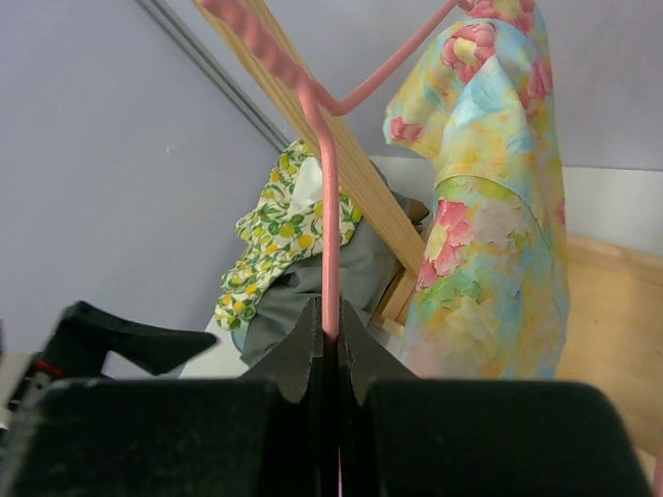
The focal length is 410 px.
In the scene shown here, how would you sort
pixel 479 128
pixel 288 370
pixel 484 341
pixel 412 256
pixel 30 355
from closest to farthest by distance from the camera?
pixel 288 370 → pixel 484 341 → pixel 479 128 → pixel 30 355 → pixel 412 256

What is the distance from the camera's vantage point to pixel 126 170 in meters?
0.779

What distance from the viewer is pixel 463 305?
0.195 m

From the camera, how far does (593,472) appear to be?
0.029m

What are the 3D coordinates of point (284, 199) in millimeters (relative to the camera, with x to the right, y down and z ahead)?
(-75, -78, 594)

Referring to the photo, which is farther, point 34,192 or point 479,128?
point 34,192

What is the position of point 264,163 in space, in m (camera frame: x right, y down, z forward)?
(-0.179, -0.227, 1.023)

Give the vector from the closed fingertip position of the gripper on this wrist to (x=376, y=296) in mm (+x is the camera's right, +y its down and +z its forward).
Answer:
(62, 45, 454)

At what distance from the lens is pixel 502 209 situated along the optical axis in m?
0.211

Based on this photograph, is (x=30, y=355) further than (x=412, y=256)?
No

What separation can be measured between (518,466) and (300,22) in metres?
0.716

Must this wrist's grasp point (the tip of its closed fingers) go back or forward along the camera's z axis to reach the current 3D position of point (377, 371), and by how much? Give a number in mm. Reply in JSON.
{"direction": "back", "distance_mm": 68}

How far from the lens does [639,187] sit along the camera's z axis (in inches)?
23.34

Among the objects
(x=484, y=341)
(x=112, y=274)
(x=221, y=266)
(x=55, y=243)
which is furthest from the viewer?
(x=221, y=266)

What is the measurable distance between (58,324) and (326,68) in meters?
0.582

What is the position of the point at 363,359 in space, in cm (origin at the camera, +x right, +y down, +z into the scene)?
(0.6, 2.3, 8.7)

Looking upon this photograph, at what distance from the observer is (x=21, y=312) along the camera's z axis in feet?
2.283

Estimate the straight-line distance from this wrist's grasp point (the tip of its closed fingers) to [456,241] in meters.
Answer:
0.091

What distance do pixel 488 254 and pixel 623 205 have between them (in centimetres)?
52.5

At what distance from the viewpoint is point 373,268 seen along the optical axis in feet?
1.913

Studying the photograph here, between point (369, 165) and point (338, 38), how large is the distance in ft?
0.878

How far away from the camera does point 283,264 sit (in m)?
0.637

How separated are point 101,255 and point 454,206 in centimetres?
75.9

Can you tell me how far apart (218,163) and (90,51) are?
0.313 metres

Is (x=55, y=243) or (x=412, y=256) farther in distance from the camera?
(x=55, y=243)

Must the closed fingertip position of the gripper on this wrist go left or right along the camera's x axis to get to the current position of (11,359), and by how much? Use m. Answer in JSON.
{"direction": "left", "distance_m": 0.229}

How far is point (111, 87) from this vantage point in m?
0.728
